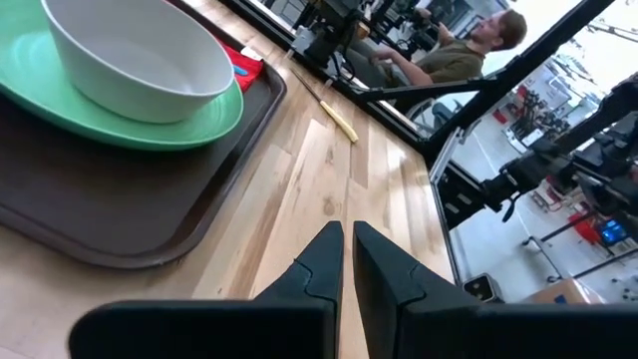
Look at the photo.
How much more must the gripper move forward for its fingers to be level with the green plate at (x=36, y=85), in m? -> Looks like 0.189 meters.
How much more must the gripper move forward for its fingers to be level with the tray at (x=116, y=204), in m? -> Looks like 0.141 meters.
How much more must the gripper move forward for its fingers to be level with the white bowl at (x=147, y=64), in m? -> Looks like 0.300 meters.
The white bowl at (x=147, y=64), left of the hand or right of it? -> From what I can see, left.
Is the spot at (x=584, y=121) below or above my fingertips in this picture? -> In the picture, the spot at (x=584, y=121) is above the fingertips.
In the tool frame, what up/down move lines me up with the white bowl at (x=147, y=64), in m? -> The up/down offset of the white bowl at (x=147, y=64) from the tool axis, in the tool frame, is 0.057 meters up.
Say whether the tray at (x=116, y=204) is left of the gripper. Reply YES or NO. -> YES
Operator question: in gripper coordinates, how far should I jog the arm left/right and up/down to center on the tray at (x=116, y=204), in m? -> The sideways and vertical offset from the gripper's axis to the tray at (x=116, y=204) is 0.177 meters to the left and 0.051 meters down.
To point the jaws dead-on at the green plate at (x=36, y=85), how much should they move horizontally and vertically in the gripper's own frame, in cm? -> Move the gripper 25.5 centimeters to the left and 4.0 centimeters up.
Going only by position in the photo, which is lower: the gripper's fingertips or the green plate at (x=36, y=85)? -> In the photo, the gripper's fingertips appear lower than the green plate at (x=36, y=85).
